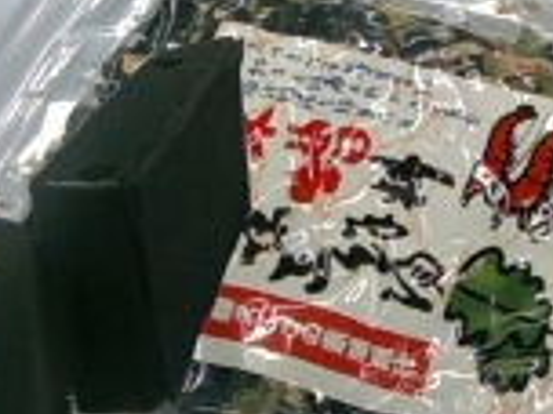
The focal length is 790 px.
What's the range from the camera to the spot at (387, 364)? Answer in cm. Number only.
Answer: 18.8
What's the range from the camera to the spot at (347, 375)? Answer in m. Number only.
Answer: 0.187
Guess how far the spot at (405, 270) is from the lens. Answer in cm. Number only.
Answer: 19.7
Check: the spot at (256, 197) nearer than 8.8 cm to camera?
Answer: No.
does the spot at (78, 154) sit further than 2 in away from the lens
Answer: Yes.
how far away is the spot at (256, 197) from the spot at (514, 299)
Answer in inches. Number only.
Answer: 2.8
